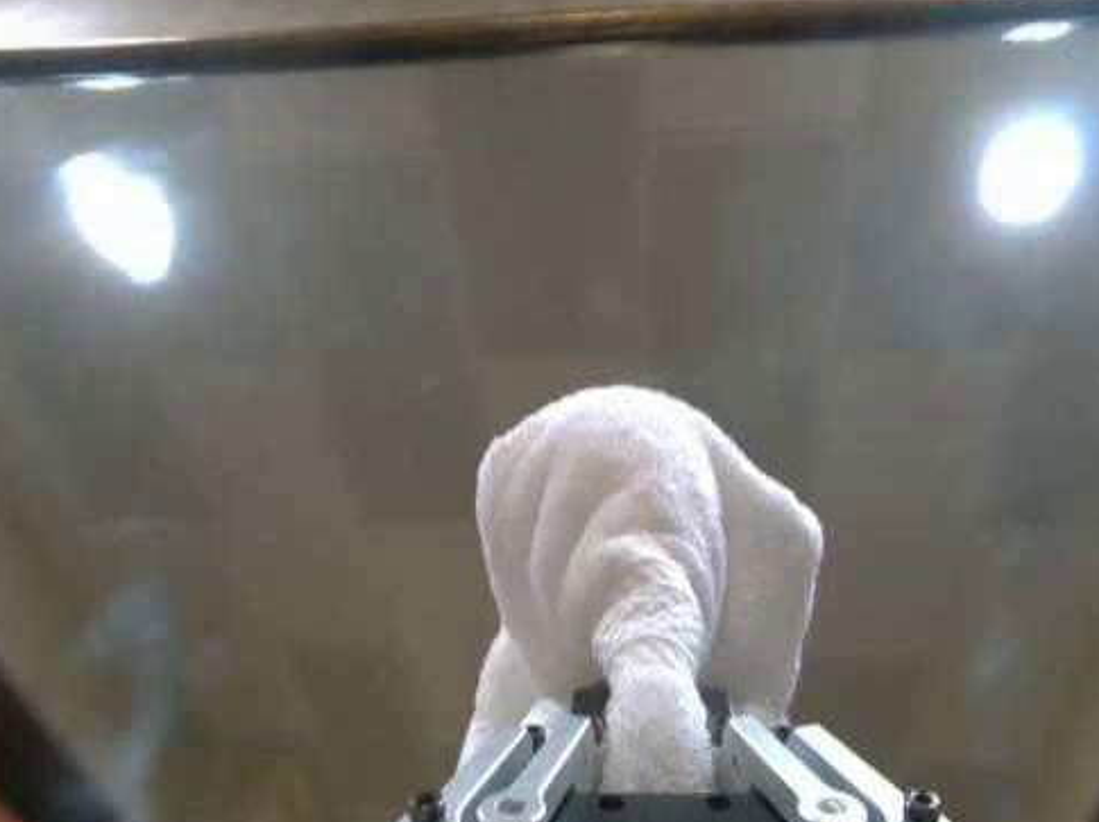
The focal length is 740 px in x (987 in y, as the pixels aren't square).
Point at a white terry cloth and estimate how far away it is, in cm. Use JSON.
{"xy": [651, 564], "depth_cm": 19.2}
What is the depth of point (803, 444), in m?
1.174
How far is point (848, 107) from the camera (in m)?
0.912
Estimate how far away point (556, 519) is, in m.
0.208
